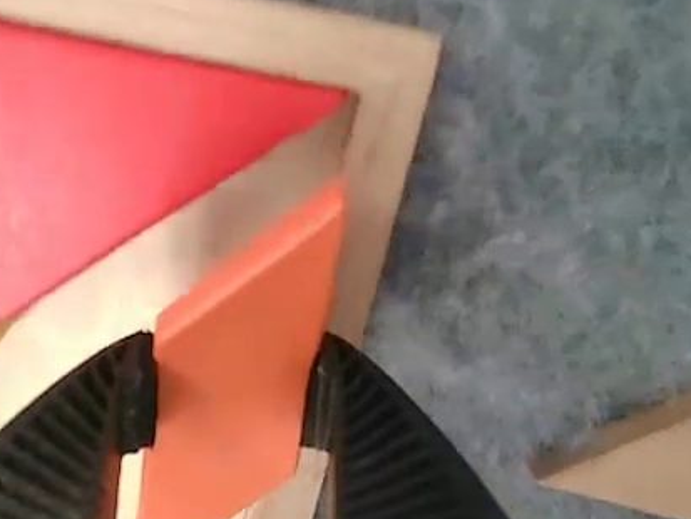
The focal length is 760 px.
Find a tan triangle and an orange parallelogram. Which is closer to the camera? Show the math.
Tan triangle: pixel (670, 467), depth ≈ 13.9 cm
Orange parallelogram: pixel (235, 367), depth ≈ 11.1 cm
Compare the depths: 11.1 < 13.9
Answer: orange parallelogram
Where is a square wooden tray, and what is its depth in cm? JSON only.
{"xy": [394, 159], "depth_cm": 12.0}
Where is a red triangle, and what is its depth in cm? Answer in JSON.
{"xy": [27, 141], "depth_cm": 11.9}
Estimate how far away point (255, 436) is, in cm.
11.8
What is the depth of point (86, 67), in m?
0.115
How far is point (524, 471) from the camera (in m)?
0.150
